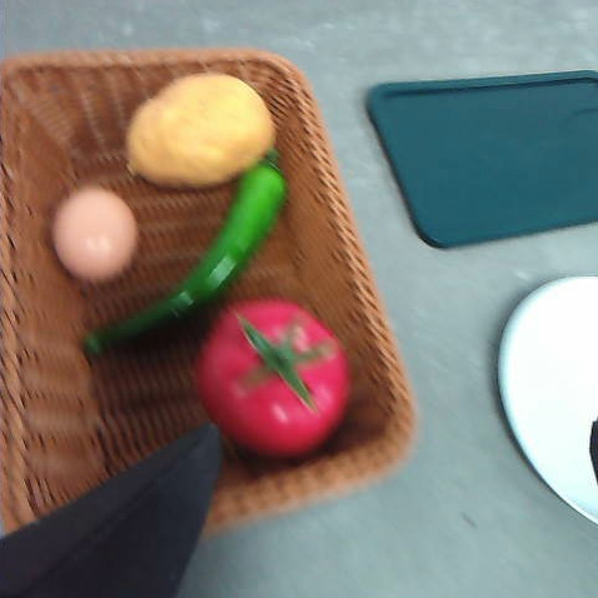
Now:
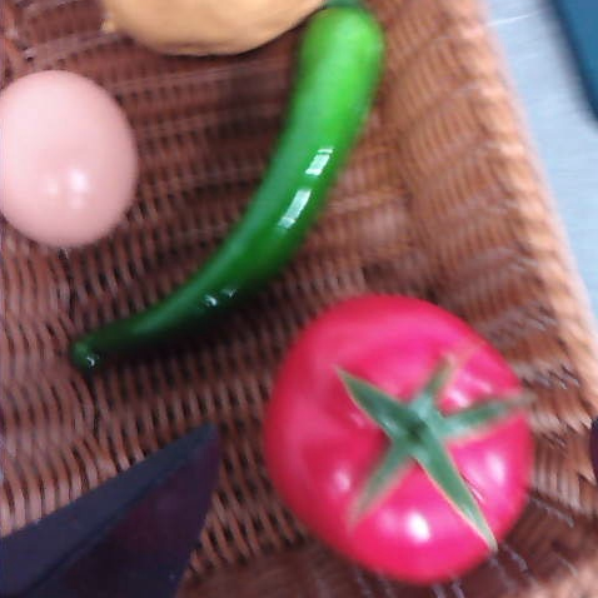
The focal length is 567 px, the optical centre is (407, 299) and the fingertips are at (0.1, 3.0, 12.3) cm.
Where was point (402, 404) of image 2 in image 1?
[272, 344]
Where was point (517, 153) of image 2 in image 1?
[348, 238]
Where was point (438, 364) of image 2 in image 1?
[293, 328]
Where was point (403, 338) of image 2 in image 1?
[276, 315]
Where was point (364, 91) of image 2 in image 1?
[272, 209]
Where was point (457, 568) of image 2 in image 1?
[304, 443]
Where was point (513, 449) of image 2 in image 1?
[334, 377]
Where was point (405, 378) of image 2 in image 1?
[275, 332]
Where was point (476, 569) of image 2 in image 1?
[316, 452]
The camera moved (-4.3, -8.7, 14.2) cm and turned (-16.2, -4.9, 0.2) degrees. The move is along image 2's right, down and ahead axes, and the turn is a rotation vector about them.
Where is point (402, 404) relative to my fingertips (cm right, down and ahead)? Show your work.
Same point in image 1: (272, 344)
Lens distortion: small
With the camera's turn undone = (272, 344) rotated by (16.2, 4.9, -0.2) degrees = (321, 183)
Parallax in y = 183 - 404 = -221 px
Pixels from centre = 183 - 299 = -116 px
Depth = (focal length × move down - pixels from centre × move ahead) / parallax = (567 × (-8.7) - (-116) × 14.2) / (-221) = (-4932.9 - (-1647.2)) / (-221) = -3285.7 / (-221) = 14.9 cm
Right of the camera = (x - centre x) × depth / focal length = (402 - 407) × 14.9 / 567 = -0.1 cm
Down from the camera = (y - centre y) × depth / focal length = (404 - 299) × 14.9 / 567 = 2.8 cm
Offset = (right, down, depth) - fingertips = (-0.1, 2.8, 14.9) - (0.1, 3.0, 12.3) = (-0.2, -0.2, 2.6) cm
If I closed now, would that point be between the fingertips? no
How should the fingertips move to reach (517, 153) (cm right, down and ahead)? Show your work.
Same point in image 1: (348, 238)
Lens distortion: small
With the camera's turn undone = (348, 238) rotated by (16.2, 4.9, -0.2) degrees = (394, 67)
Parallax in x = 394 - 517 = -123 px
Pixels from centre = 394 - 407 = -13 px
Depth = (focal length × move right - pixels from centre × move ahead) / parallax = (567 × (-4.3) - (-13) × 14.2) / (-123) = (-2438.1 - (-184.6)) / (-123) = -2253.5 / (-123) = 18.3 cm
Right of the camera = (x - centre x) × depth / focal length = (517 - 407) × 18.3 / 567 = 3.6 cm
Down from the camera = (y - centre y) × depth / focal length = (153 - 299) × 18.3 / 567 = -4.7 cm
Offset = (right, down, depth) - fingertips = (3.6, -4.7, 18.3) - (0.1, 3.0, 12.3) = (3.5, -7.7, 6.0) cm
If I closed now, would that point be between the fingertips? no
